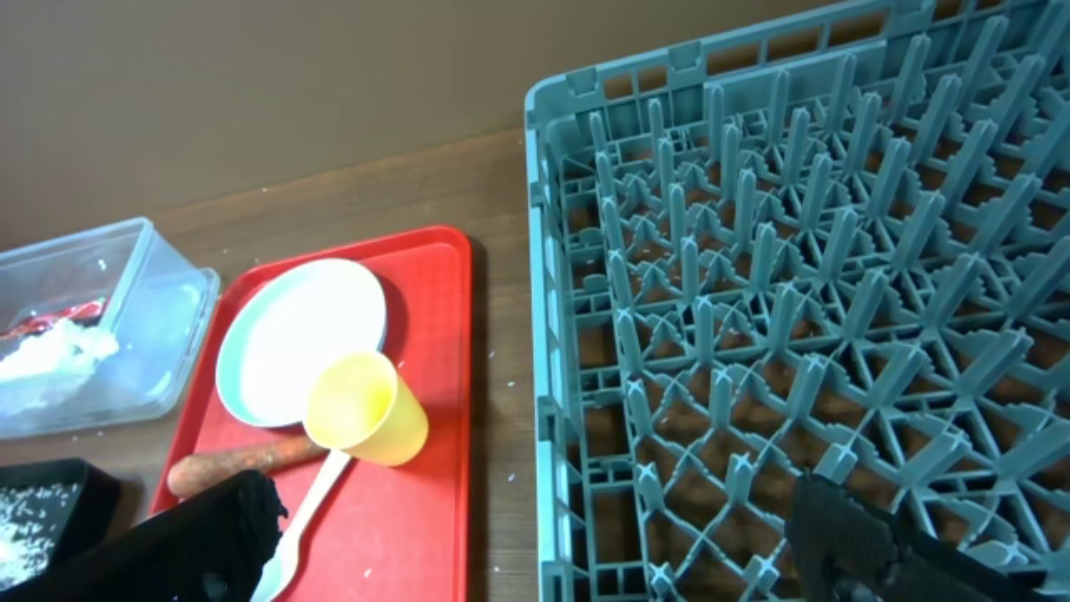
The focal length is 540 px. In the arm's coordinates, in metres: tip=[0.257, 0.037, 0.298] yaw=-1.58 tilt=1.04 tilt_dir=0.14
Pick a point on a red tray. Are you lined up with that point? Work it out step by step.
Red tray: at (437, 485)
Where the gripper would land if lowered straight down: below the image
Offset right in the image ≈ -0.157 m
Offset up in the image ≈ 0.093 m
Image right, in the arm's axes = (cos(yaw), sin(yaw)) = (cos(-1.58), sin(-1.58)) = (-0.009, -1.000)
Image up, in the arm's axes = (-sin(yaw), cos(yaw)) = (1.000, -0.009)
Move = offset right · image right + offset up · image up = -0.157 · (-0.009, -1.000) + 0.093 · (1.000, -0.009) = (0.094, 0.156) m
Goal = tip + move = (0.257, 0.037) + (0.094, 0.156) = (0.351, 0.193) m
Distance to move = √(0.094² + 0.156²) = 0.182 m
Lined up (within 0.02 m)? 0.182 ≥ 0.02, so no
